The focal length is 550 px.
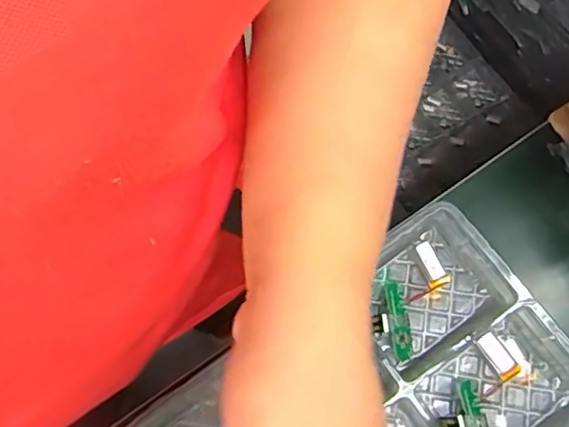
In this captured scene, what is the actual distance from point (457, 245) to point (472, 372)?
0.269 ft

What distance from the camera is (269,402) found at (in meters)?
0.17

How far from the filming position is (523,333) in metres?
0.35

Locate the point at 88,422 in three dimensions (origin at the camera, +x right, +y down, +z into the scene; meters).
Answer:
(-0.359, 0.383, 1.012)

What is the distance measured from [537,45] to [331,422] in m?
0.99

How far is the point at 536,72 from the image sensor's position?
1.01 meters

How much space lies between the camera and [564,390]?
337mm

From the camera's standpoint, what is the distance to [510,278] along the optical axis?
325 mm

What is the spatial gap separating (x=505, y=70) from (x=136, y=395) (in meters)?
0.96

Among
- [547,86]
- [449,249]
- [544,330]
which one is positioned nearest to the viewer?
[544,330]

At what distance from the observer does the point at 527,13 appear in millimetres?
960

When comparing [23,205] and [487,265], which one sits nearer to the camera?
[23,205]

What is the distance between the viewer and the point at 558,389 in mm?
339

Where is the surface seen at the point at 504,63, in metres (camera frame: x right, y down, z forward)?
(0.427, -0.291, 1.057)

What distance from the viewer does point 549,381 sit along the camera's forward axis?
13.48 inches

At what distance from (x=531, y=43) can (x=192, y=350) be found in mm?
850

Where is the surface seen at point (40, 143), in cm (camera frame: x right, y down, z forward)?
(-5.1, -1.5, 11.6)

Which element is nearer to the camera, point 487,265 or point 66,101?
point 66,101

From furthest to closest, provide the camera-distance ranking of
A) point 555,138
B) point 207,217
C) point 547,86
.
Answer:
1. point 547,86
2. point 555,138
3. point 207,217

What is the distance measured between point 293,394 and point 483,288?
0.744ft

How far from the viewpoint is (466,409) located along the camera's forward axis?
331 millimetres

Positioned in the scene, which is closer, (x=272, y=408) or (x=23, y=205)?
(x=23, y=205)
